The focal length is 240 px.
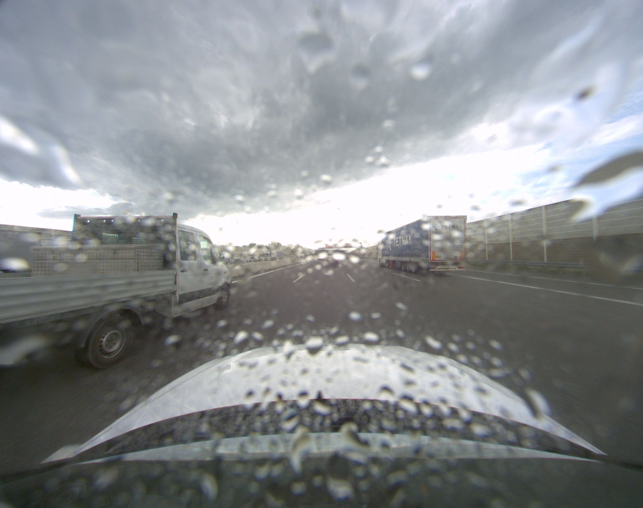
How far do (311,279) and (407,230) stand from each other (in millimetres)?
9739

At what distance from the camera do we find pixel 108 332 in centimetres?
339

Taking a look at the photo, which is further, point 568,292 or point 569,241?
point 569,241

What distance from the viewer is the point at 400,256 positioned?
22.1m

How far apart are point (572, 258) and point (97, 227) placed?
1085 inches

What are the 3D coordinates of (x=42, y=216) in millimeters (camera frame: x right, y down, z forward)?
(-3439, -430, 2917)

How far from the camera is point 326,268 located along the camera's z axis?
2823 centimetres

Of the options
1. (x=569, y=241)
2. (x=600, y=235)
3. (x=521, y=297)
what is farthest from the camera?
(x=569, y=241)

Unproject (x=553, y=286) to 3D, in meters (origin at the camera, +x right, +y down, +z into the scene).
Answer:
(9.94, 1.47, 10.53)

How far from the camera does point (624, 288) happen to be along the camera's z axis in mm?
9806

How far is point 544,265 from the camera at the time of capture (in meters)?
21.5

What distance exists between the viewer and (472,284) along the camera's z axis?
11.5 m

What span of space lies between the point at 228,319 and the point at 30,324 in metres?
3.53

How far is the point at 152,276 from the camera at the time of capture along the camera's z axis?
13.8 feet

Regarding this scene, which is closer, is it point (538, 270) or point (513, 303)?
point (513, 303)

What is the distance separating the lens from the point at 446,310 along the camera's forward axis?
629 centimetres

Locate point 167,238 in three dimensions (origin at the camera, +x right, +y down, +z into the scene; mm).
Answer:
(-3128, -286, 4746)

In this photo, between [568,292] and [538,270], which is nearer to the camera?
[568,292]

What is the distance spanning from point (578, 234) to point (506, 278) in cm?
1065

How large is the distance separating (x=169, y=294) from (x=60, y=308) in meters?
1.91

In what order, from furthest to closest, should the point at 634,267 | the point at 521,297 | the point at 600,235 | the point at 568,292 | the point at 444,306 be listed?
the point at 600,235, the point at 634,267, the point at 568,292, the point at 521,297, the point at 444,306

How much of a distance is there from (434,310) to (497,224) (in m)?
27.6

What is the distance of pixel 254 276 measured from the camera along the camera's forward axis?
59.7 feet
